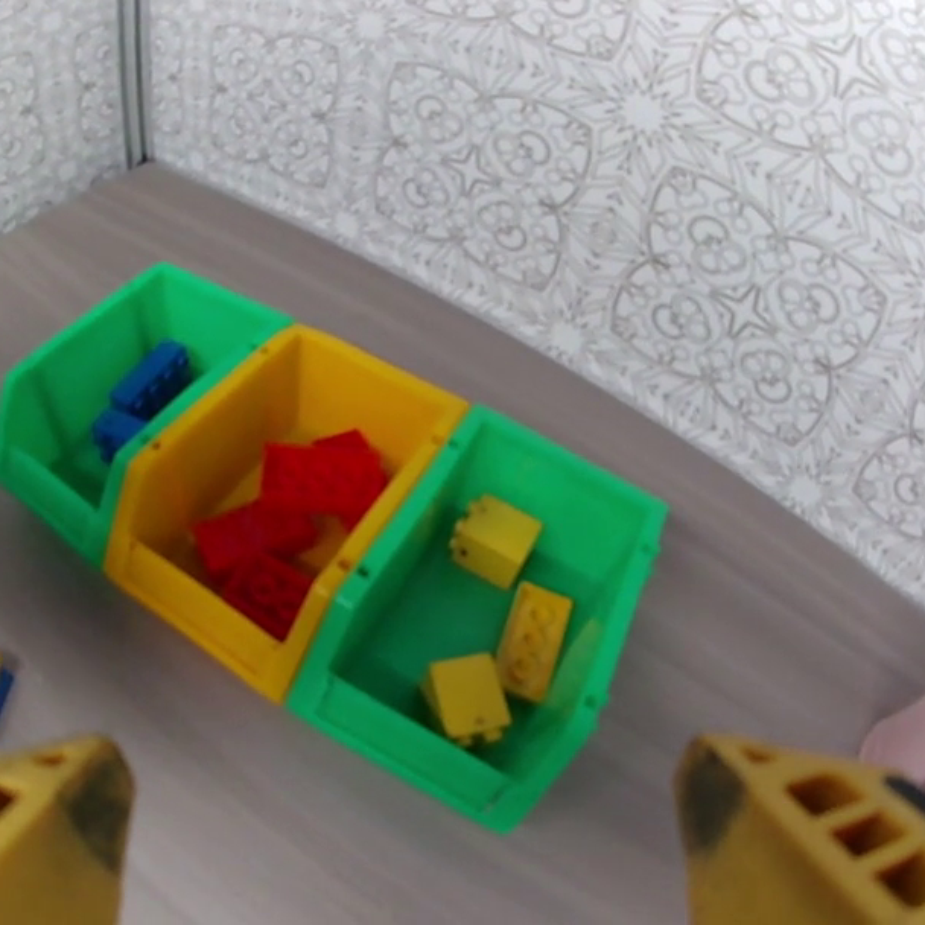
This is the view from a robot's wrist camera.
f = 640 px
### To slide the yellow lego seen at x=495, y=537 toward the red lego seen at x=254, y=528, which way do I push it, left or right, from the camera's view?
left

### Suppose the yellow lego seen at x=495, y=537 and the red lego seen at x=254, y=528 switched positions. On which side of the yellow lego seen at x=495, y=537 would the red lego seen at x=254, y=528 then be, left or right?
right

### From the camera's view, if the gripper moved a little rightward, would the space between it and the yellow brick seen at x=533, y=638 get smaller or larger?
smaller

